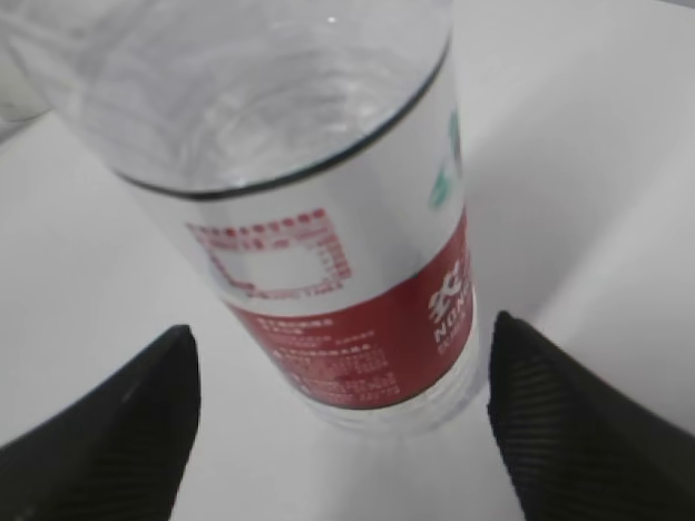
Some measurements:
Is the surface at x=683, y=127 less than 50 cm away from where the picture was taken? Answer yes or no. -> yes
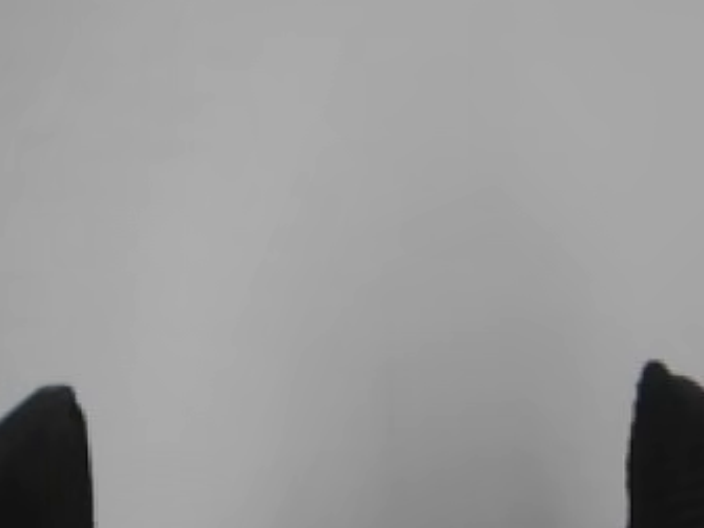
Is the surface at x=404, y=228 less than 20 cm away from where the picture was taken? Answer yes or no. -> no
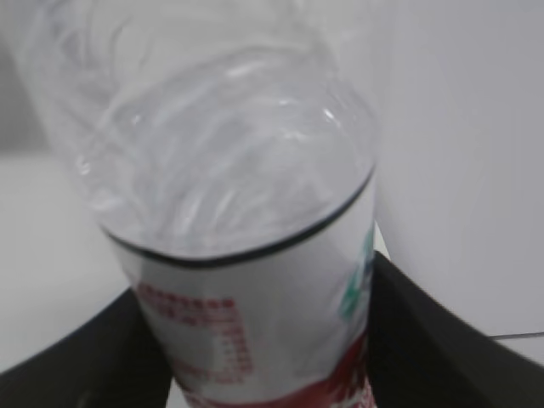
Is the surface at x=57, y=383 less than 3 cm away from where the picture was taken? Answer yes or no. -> no
